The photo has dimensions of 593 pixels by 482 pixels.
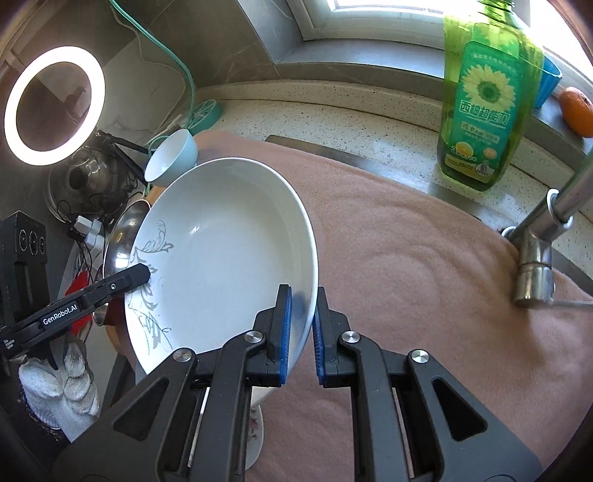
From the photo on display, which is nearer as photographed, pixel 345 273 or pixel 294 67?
pixel 345 273

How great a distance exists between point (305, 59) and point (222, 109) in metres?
0.28

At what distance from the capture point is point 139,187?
0.51 m

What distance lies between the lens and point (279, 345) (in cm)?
7.4

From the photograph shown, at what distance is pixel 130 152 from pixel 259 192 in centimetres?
54.2

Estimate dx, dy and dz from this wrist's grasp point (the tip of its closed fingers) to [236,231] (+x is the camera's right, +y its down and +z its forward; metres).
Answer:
(-0.046, -0.038, 0.037)

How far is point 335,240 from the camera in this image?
0.725 feet

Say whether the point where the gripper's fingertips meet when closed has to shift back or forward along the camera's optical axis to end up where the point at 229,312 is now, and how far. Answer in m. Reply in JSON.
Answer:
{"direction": "forward", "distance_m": 0.020}

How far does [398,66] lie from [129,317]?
41.6 centimetres

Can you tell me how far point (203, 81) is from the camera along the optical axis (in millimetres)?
501

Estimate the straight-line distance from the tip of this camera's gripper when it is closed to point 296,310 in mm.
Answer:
15

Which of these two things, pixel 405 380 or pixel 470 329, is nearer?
pixel 405 380

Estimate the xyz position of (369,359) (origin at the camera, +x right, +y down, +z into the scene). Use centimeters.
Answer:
(2.4, 4.1, 6.5)

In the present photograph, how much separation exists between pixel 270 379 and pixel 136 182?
68.5 centimetres

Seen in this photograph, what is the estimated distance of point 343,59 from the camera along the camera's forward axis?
0.888 feet

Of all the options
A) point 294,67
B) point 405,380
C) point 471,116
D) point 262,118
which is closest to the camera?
point 405,380

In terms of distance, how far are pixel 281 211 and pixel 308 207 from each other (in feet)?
0.36

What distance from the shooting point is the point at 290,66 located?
0.33m

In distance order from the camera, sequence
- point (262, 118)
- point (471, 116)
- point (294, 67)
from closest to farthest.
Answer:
point (471, 116), point (294, 67), point (262, 118)

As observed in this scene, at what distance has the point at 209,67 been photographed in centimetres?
42.7

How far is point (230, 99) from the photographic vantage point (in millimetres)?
505

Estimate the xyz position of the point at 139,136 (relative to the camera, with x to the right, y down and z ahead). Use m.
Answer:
(-0.444, -0.274, 0.484)

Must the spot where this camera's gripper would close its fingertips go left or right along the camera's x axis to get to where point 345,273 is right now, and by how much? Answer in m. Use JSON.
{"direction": "right", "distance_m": 0.042}

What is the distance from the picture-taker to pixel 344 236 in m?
0.22

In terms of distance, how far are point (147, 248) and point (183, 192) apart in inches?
2.46

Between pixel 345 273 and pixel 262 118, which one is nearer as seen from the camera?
pixel 345 273

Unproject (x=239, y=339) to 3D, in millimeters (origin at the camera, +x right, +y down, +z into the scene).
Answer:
(-21, 38, 76)
